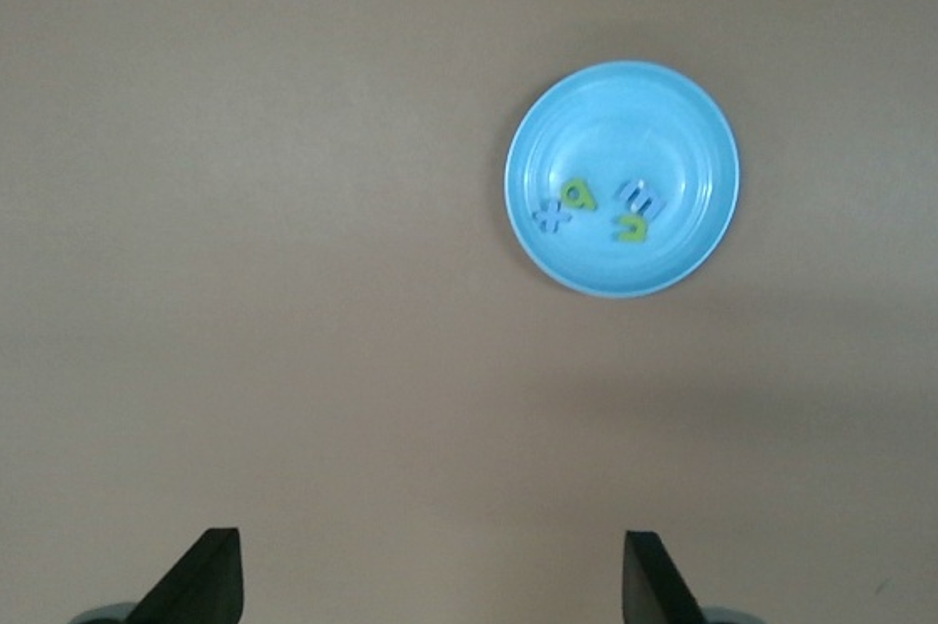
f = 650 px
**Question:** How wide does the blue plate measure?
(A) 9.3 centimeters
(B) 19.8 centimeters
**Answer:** B

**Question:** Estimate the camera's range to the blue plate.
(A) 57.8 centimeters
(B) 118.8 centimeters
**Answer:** A

